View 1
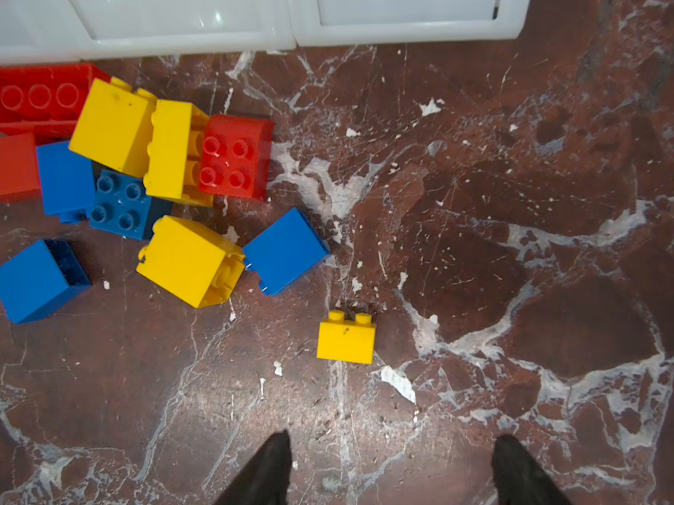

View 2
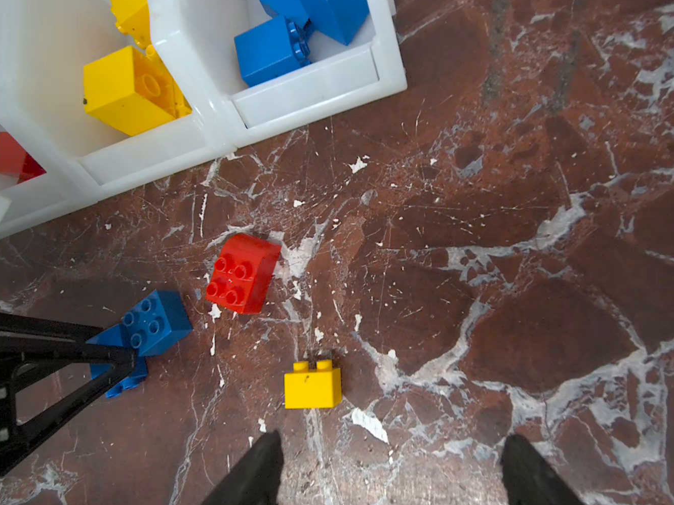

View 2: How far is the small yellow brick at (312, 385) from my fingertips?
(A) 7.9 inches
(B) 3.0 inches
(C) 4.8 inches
(C) 4.8 inches
